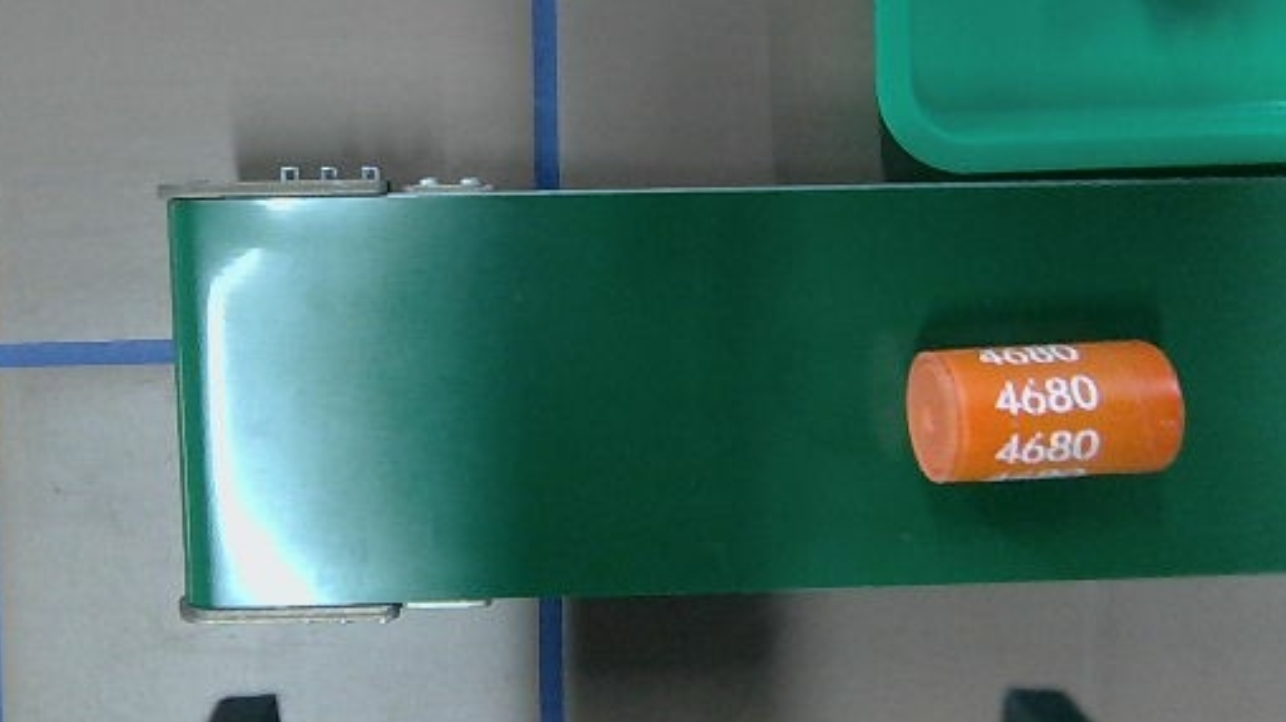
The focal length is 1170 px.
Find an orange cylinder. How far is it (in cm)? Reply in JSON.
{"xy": [1087, 406], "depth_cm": 40.4}
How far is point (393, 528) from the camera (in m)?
0.426
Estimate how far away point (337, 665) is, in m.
0.504
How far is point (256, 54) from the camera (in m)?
0.482
